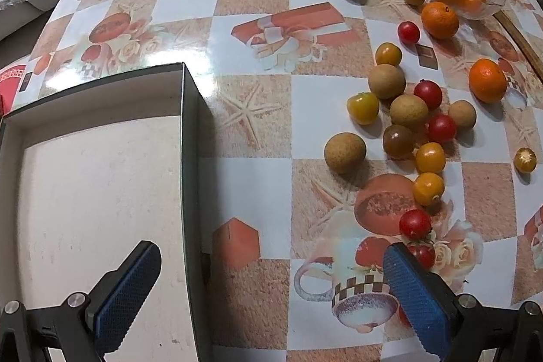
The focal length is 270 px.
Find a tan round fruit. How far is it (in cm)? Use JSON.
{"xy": [345, 149], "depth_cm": 15.1}
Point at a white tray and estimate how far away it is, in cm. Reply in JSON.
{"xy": [95, 166], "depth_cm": 17.3}
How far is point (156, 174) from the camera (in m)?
0.17
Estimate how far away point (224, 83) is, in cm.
18.7
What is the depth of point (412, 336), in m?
0.14
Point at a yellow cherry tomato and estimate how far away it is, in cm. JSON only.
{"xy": [430, 157], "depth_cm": 15.4}
